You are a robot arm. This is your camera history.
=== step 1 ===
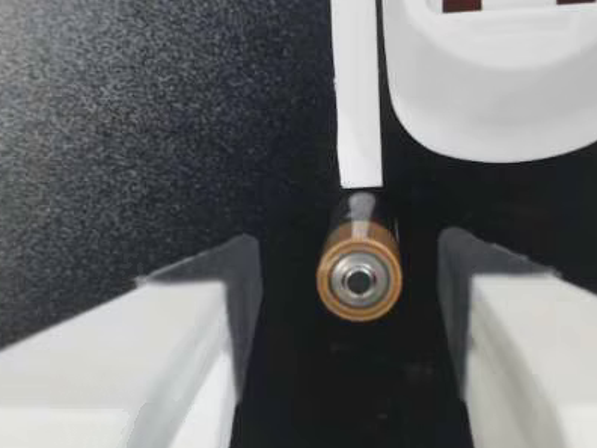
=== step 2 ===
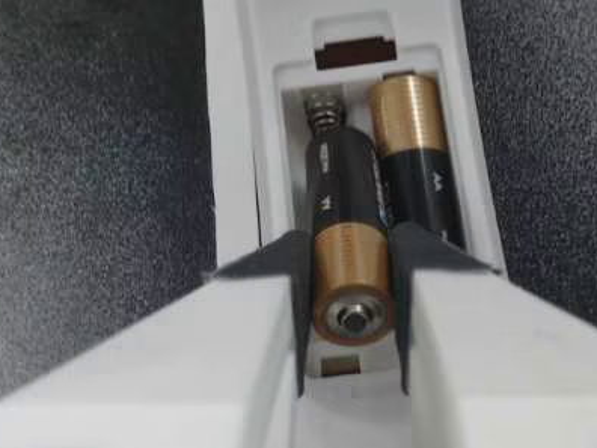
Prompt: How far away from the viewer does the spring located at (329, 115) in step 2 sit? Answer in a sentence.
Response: Its depth is about 18.9 cm.

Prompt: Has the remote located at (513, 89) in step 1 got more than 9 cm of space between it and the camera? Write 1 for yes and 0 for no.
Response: 1

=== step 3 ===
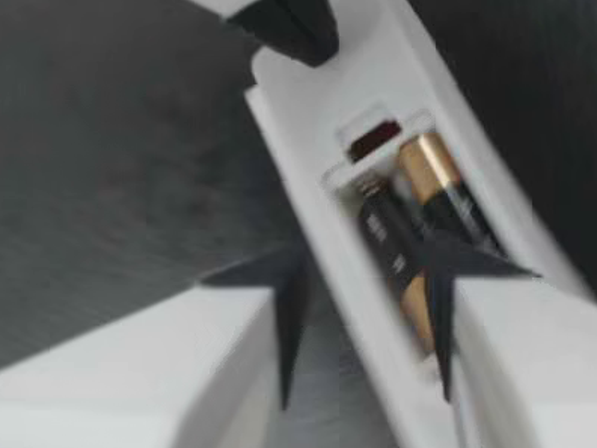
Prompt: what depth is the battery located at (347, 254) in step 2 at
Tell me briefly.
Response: About 13.0 cm from the camera.

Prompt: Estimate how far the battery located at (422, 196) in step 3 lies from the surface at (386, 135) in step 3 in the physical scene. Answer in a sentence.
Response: The distance is about 1.9 cm.

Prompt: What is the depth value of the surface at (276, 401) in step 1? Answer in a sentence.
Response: I'd say 21.0 cm.

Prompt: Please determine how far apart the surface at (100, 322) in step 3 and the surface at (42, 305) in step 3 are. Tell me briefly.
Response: Looks like 2.4 cm.

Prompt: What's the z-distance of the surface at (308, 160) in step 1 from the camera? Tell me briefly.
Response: Around 20.0 cm.

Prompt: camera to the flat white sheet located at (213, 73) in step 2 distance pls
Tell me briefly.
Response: Roughly 21.4 cm from the viewpoint.

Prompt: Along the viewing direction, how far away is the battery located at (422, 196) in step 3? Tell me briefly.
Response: 23.2 cm from the camera.

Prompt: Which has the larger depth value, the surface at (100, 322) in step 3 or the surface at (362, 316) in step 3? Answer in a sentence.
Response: The more distant is the surface at (100, 322) in step 3.

